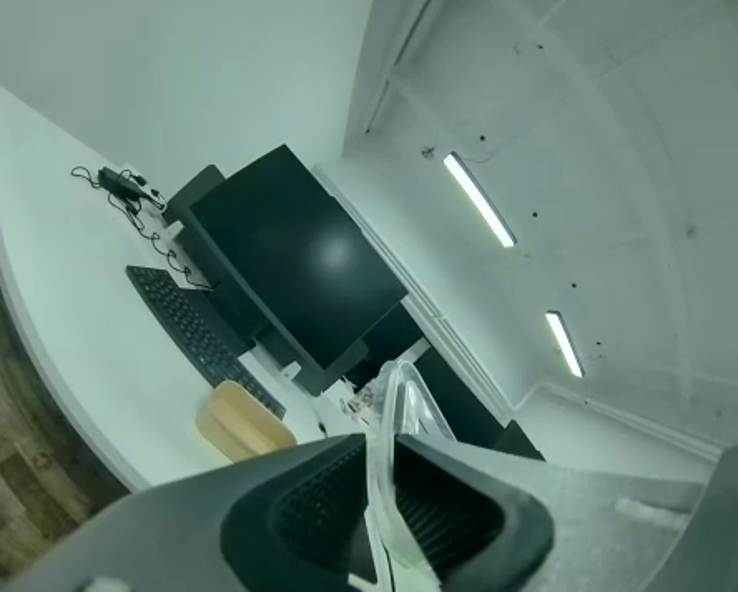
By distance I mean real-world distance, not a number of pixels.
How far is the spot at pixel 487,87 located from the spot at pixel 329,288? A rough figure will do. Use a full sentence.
In the real scene, the spot at pixel 487,87 and the spot at pixel 329,288 are separated by 2.7 metres, point to point.
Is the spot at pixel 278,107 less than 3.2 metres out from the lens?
yes
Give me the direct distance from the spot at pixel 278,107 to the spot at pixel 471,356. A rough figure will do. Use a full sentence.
A straight line from the spot at pixel 278,107 to the spot at pixel 471,356 would be 3.5 metres long.
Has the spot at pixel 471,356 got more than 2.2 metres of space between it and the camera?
yes
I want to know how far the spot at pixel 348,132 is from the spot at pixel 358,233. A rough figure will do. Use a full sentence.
Measured point to point, the spot at pixel 348,132 and the spot at pixel 358,233 are 3.1 metres apart.
